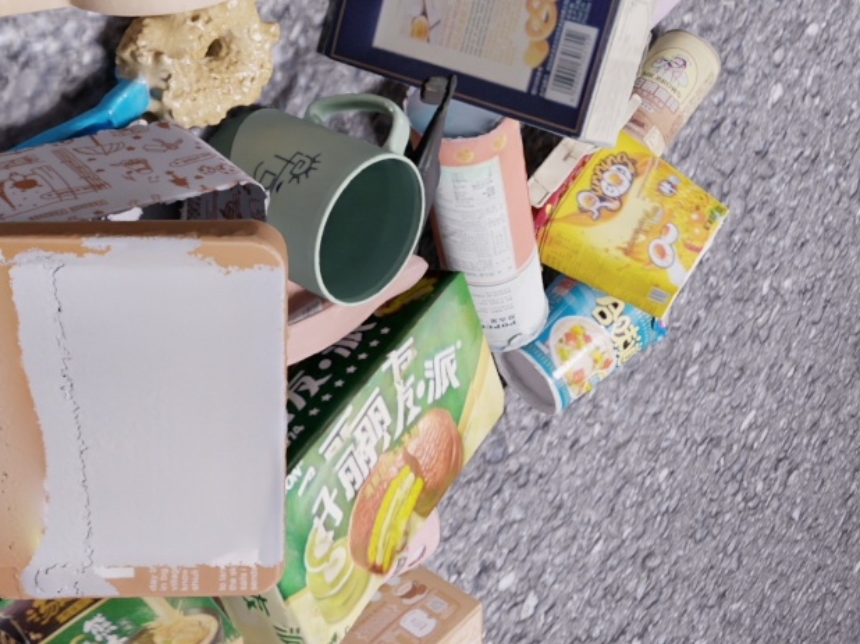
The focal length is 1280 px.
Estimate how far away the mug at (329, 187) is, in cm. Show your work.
Edge pixels: (208, 142), (407, 142)
True size ≈ 10.8 cm
Size in pixels = 407 − 208 = 199 px
Depth = focal length × true size / size in pixels = 1280 × 10.8 / 199 = 69.5 cm
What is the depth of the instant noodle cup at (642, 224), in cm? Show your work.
Edge pixels: (547, 200), (684, 286)
True size ≈ 11.7 cm
Size in pixels = √((684 − 547)² + (286 − 200)²) = 162 px
Depth = focal length × true size / size in pixels = 1280 × 11.7 / 162 = 92.4 cm
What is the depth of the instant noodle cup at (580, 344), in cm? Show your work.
Edge pixels: (525, 401), (644, 312)
True size ≈ 11.5 cm
Size in pixels = √((644 − 525)² + (401 − 312)²) = 149 px
Depth = focal length × true size / size in pixels = 1280 × 11.5 / 149 = 98.8 cm
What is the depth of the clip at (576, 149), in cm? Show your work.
Edge pixels: (529, 199), (636, 95)
True size ≈ 9.9 cm
Size in pixels = √((636 − 529)² + (199 − 95)²) = 149 px
Depth = focal length × true size / size in pixels = 1280 × 9.9 / 149 = 85.0 cm
